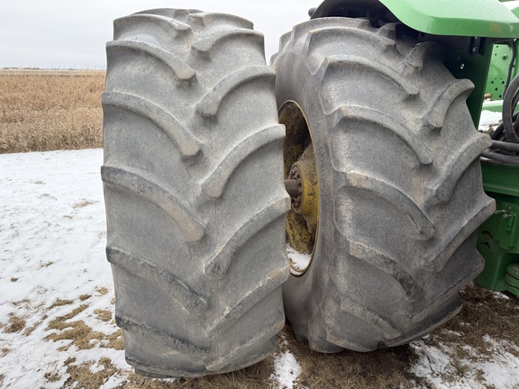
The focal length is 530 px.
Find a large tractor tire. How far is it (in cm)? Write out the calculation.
Position in the image: (194, 193)
Endpoints: (183, 12), (202, 374)
Span in pixels = √((202 − 183)² + (374 − 12)²) = 362 px
Actual span ≈ 195.0 cm
Depth = focal length × actual span ÷ span in pixels = 530 × 195.0 ÷ 362 = 285.5 cm
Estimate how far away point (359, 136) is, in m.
2.936
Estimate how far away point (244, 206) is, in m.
2.832
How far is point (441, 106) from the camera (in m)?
2.995
